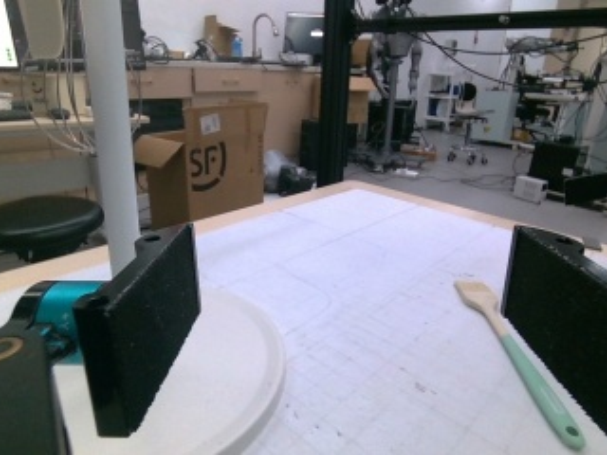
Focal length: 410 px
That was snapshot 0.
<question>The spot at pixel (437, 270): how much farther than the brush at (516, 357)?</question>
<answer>roughly 0.14 m</answer>
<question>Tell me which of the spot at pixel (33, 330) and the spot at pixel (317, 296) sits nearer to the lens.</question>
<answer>the spot at pixel (33, 330)</answer>
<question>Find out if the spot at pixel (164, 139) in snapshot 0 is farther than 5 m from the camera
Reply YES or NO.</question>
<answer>NO</answer>
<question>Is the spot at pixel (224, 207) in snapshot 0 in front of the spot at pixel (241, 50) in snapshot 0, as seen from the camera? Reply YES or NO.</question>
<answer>YES</answer>
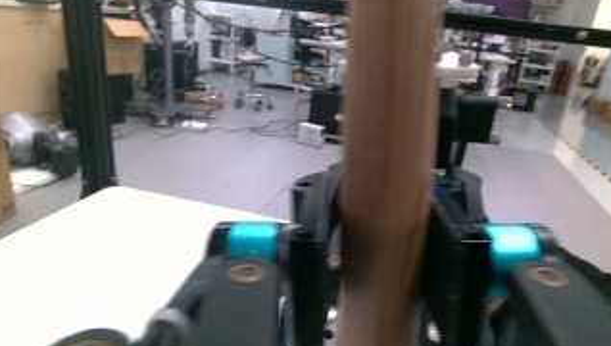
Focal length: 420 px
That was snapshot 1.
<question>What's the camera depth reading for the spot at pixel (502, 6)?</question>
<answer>roughly 5.58 m</answer>
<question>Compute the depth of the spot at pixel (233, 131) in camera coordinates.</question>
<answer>roughly 3.32 m</answer>
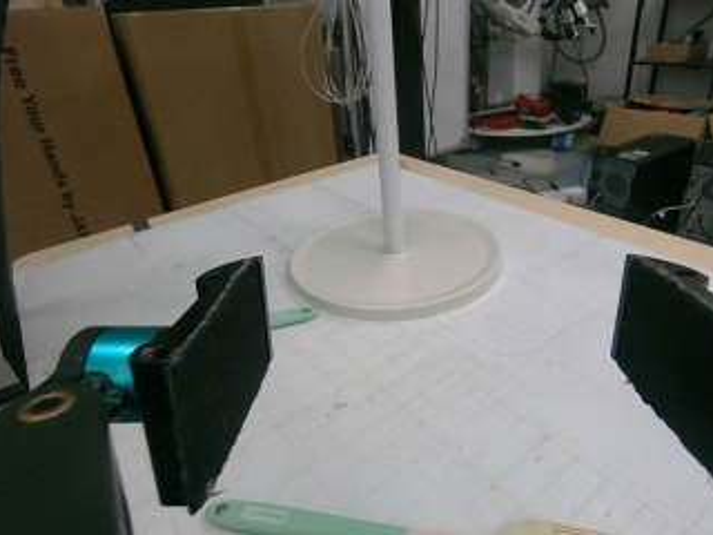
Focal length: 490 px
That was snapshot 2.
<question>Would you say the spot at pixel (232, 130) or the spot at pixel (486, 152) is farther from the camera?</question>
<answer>the spot at pixel (486, 152)</answer>
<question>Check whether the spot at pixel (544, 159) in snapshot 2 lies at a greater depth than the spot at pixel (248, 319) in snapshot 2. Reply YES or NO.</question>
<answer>YES</answer>
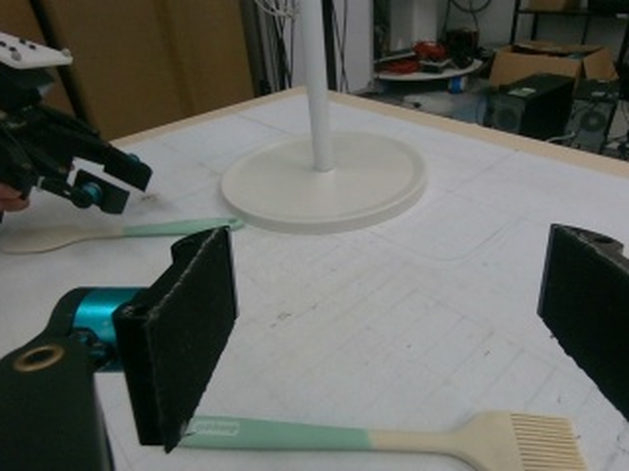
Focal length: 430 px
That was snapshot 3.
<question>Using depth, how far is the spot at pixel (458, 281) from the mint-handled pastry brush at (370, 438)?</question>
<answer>roughly 0.13 m</answer>
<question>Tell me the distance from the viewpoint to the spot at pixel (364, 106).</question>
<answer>roughly 0.67 m</answer>
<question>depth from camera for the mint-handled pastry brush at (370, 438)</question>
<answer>roughly 0.20 m</answer>
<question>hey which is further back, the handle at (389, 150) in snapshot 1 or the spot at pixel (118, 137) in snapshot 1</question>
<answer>the spot at pixel (118, 137) in snapshot 1</answer>
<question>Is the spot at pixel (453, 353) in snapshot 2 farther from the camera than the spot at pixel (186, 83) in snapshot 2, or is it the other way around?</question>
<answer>the spot at pixel (186, 83) in snapshot 2</answer>
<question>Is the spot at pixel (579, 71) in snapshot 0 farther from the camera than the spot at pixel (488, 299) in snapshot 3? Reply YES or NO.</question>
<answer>YES</answer>
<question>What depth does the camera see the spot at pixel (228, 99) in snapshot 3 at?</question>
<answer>roughly 2.01 m</answer>
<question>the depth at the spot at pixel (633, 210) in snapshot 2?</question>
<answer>roughly 1.59 m</answer>
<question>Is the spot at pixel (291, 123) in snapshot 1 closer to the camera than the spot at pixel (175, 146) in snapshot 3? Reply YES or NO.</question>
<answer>NO</answer>
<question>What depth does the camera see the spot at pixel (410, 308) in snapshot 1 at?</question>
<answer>roughly 0.09 m</answer>
